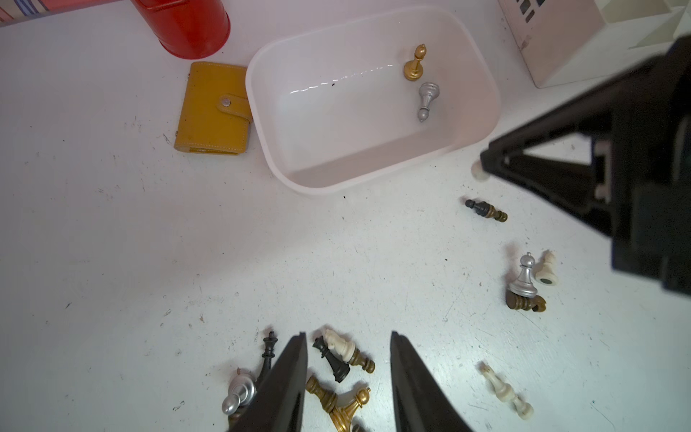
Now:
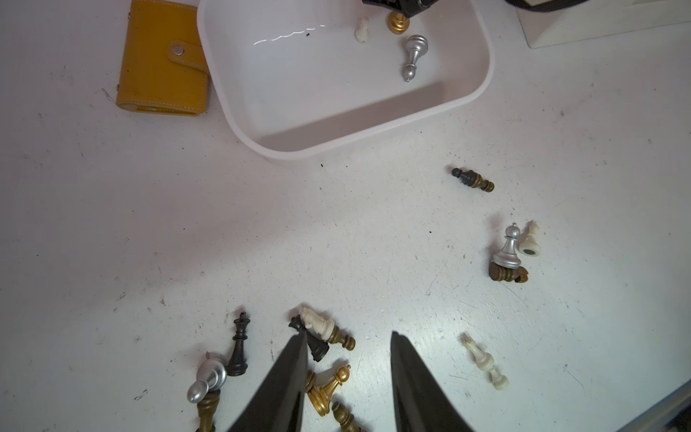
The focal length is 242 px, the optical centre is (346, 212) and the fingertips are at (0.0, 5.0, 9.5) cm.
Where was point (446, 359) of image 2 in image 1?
[465, 388]
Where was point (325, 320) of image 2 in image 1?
[346, 342]
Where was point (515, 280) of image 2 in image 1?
[532, 309]
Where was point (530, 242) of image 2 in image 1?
[546, 272]
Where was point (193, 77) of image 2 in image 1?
[237, 124]
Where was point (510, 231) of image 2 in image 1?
[525, 260]
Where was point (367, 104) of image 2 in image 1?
[385, 142]
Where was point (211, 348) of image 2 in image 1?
[242, 365]
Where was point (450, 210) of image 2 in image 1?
[464, 238]
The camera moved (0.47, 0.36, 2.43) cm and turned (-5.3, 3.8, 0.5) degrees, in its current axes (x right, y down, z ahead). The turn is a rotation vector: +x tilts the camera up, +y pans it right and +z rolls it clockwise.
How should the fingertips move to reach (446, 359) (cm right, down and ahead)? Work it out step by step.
In image 1: (465, 388)
Lens distortion: small
Corrected for the turn = (465, 388) rotated by (5.3, -3.8, -0.5) degrees = (441, 351)
Shift in y = 351 - 359 = -8 px, too small to triangulate
Depth by eye: about 24.5 cm
Right of the camera: about 10.2 cm
Down from the camera: about 14.0 cm
From the fingertips = (right, down, depth) - fingertips = (10.2, 14.0, 24.5) - (0.0, 5.0, 9.5) = (10.2, 9.0, 15.0) cm
Between the fingers? no
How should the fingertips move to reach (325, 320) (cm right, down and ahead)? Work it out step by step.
In image 1: (346, 342)
Lens distortion: small
Corrected for the turn = (346, 342) rotated by (5.3, -3.8, -0.5) degrees = (331, 315)
Shift in x = 331 - 325 = 6 px, too small to triangulate
Depth by eye: about 22.6 cm
Right of the camera: about -2.0 cm
Down from the camera: about 9.5 cm
From the fingertips = (right, down, depth) - fingertips = (-2.0, 9.5, 22.6) - (0.0, 5.0, 9.5) = (-2.0, 4.5, 13.1) cm
Between the fingers? no
